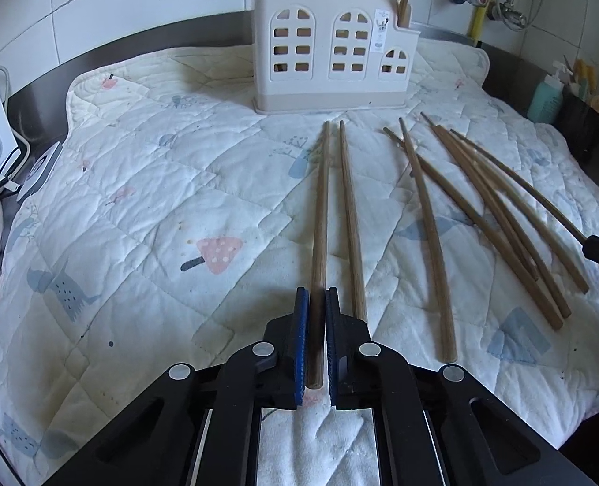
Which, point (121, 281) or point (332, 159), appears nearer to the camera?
point (121, 281)

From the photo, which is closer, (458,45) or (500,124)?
(500,124)

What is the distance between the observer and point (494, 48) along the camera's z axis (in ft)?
1.17

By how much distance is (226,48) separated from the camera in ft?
0.95

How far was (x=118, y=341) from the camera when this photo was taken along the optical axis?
0.372ft

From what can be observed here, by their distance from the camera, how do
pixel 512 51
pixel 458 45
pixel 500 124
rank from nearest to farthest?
1. pixel 500 124
2. pixel 458 45
3. pixel 512 51

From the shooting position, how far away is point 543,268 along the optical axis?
135 mm

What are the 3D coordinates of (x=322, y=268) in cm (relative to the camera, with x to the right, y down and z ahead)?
(1.2, 1.4, 14.4)

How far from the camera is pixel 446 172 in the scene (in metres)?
0.21

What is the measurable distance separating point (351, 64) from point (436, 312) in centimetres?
25.4

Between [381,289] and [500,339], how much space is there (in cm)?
7.9

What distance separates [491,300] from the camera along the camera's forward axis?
130 millimetres

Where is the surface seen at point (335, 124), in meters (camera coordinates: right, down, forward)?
(0.035, -0.117, 0.251)

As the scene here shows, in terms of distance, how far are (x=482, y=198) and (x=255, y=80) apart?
252mm

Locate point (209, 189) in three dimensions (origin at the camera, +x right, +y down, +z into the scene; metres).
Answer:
(-0.066, -0.038, 0.187)

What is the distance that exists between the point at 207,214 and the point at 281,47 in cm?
18.1

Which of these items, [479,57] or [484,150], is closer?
[484,150]

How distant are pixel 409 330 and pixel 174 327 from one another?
0.387 ft

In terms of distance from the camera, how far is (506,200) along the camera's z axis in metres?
0.19

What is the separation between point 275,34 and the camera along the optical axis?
20.4 centimetres

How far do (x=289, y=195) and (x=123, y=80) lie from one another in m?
0.34

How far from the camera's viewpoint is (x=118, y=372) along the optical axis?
103mm

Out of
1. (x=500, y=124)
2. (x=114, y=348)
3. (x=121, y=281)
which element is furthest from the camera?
(x=500, y=124)
